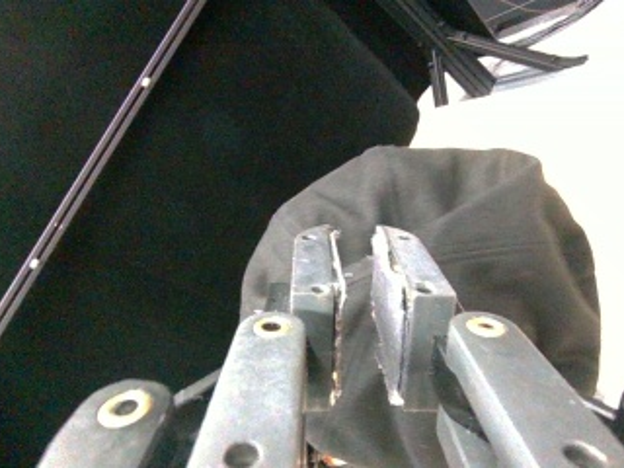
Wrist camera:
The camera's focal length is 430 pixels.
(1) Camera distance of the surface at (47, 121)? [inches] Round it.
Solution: around 42 inches
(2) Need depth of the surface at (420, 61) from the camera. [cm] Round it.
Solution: around 170 centimetres
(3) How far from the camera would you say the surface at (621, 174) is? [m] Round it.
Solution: around 0.40 metres
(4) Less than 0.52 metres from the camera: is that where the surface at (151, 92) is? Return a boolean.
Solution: false
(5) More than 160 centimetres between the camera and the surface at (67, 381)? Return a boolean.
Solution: false
